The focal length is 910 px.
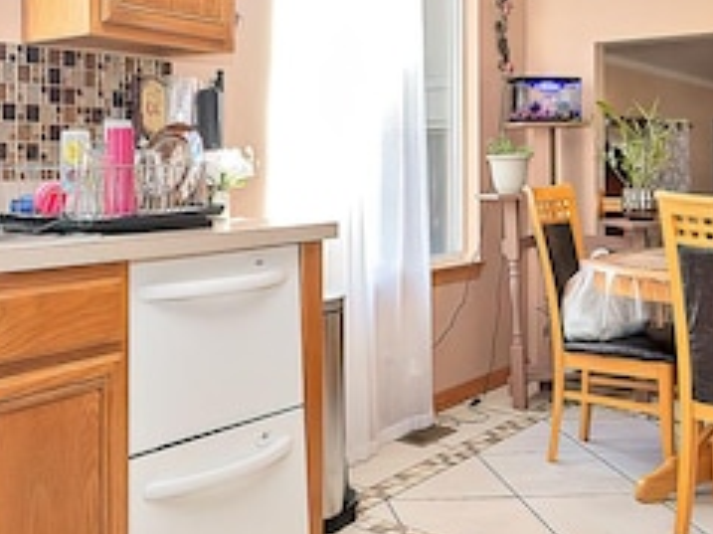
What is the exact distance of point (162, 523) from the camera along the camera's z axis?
197 centimetres

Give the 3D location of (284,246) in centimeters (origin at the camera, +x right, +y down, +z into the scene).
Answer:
(-18, -6, 223)

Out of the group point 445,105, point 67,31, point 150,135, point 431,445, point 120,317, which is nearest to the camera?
point 120,317

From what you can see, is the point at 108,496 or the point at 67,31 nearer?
the point at 108,496

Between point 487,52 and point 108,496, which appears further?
point 487,52

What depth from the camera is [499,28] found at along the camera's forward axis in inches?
182

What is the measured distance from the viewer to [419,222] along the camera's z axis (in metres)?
3.82

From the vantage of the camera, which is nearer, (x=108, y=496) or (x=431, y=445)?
(x=108, y=496)

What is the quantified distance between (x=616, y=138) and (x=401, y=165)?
1595 mm

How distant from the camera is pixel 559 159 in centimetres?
481

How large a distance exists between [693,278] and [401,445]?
4.56ft

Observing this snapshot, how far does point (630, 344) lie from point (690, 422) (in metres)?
0.57

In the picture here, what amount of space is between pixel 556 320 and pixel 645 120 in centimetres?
199

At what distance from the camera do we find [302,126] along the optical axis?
10.7 feet

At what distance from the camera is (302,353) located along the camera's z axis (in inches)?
91.8

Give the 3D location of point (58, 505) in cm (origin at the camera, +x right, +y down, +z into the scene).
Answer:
(-57, 45, 173)

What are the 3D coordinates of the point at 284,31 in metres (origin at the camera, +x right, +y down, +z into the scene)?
(-0.26, -0.84, 3.18)

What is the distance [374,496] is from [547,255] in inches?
44.6

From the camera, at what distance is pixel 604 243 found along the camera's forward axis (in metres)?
4.67

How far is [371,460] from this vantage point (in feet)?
11.6

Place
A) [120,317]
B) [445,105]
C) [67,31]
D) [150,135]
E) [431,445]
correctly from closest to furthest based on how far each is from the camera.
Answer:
1. [120,317]
2. [67,31]
3. [150,135]
4. [431,445]
5. [445,105]

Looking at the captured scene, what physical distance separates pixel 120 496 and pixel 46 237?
0.55 metres

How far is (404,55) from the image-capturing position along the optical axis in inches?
148
